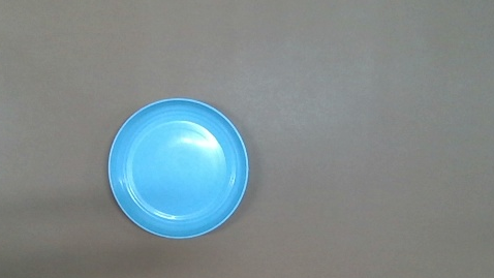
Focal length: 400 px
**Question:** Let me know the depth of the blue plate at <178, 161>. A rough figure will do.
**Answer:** 58 cm.

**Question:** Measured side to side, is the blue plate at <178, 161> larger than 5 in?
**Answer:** Yes.

